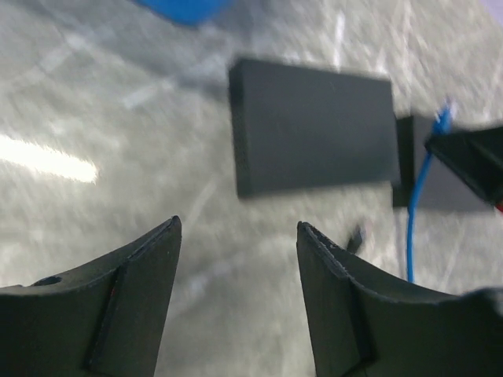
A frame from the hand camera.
the black switch at (x=314, y=126) how wide
No need to be exact.
Answer: Around 93 millimeters
how far away is the black switch at (x=314, y=126) from the camera in this shot
No need to be exact.
Answer: Around 239 millimeters
